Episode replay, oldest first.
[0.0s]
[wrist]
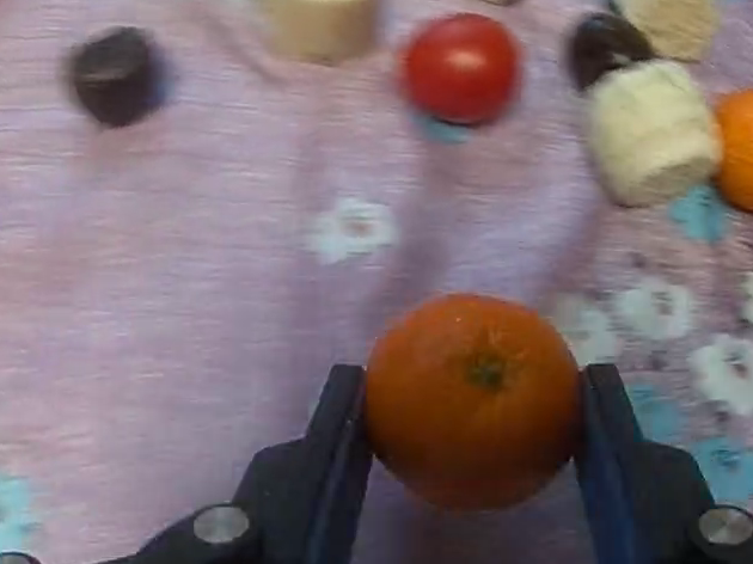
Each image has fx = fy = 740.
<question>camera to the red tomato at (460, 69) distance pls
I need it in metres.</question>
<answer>The depth is 0.184 m.</answer>
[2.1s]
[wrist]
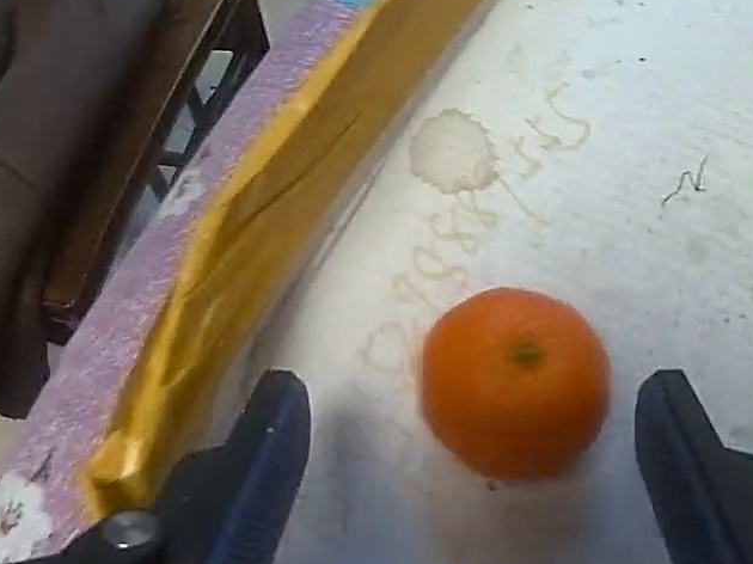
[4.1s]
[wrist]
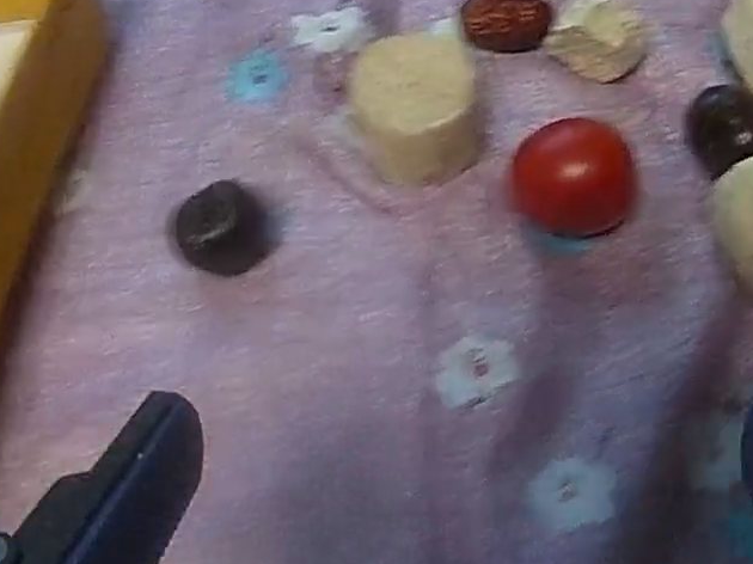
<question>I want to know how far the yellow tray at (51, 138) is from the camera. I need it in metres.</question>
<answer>Depth: 0.203 m.</answer>
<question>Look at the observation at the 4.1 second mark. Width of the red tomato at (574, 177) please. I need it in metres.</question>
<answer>Around 0.032 m, I'd say.</answer>
